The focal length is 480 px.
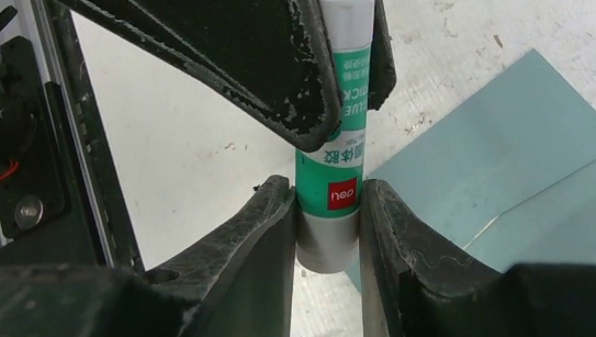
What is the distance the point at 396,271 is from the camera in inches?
3.07

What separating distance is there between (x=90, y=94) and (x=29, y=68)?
73 mm

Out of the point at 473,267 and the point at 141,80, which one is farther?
the point at 141,80

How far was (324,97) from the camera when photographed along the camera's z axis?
3.84 inches

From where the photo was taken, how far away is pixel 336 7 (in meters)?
0.104

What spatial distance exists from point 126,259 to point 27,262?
0.100m

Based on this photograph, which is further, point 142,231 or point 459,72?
point 142,231

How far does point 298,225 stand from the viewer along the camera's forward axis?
0.456 feet

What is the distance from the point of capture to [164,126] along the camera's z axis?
44.1 centimetres

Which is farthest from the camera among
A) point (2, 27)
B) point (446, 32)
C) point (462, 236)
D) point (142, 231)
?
point (2, 27)

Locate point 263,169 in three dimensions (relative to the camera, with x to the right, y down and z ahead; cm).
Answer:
(-2.7, 0.0, 40.3)

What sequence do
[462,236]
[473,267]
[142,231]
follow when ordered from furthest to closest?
[142,231] > [462,236] > [473,267]

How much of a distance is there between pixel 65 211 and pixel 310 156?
38.8 cm

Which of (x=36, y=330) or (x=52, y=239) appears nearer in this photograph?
(x=36, y=330)

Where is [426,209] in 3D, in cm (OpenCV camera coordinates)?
(9.7, 3.0, 35.5)

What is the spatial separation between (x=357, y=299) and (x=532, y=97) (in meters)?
0.202

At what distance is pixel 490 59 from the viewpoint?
0.360 m

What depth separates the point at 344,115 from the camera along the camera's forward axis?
0.118 m

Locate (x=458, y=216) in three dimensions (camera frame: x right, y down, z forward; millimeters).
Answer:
(119, 36, 346)

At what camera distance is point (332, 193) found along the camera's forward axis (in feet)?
0.422

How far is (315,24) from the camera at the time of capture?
9.3cm

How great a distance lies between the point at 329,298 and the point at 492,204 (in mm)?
140

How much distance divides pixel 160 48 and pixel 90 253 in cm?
38.1
